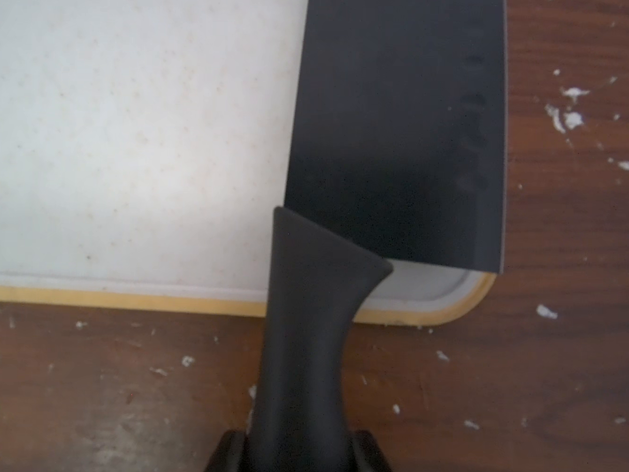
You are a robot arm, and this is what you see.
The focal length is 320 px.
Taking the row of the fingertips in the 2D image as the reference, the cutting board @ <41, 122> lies above it.
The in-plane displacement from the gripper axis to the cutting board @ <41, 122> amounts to 8.8 cm to the left and 7.8 cm up.
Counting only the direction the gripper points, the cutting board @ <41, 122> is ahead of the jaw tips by 5.8 cm.
